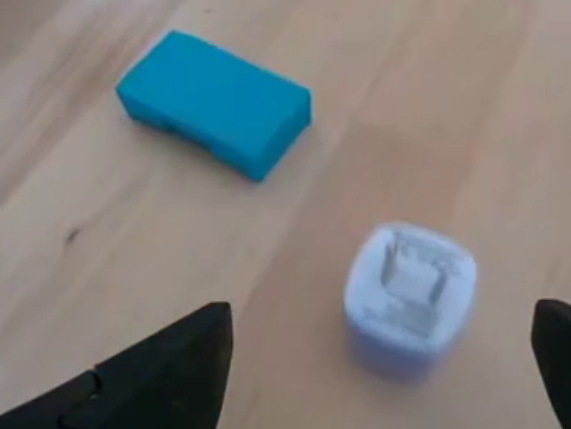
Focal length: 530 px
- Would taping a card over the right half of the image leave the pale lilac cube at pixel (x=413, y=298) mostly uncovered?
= no
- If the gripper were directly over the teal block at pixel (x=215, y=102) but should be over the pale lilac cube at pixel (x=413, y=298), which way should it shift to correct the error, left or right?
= right
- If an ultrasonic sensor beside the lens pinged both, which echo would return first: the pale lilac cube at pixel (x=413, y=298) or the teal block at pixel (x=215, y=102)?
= the pale lilac cube
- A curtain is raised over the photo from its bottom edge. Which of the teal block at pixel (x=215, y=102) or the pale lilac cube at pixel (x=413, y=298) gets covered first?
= the pale lilac cube
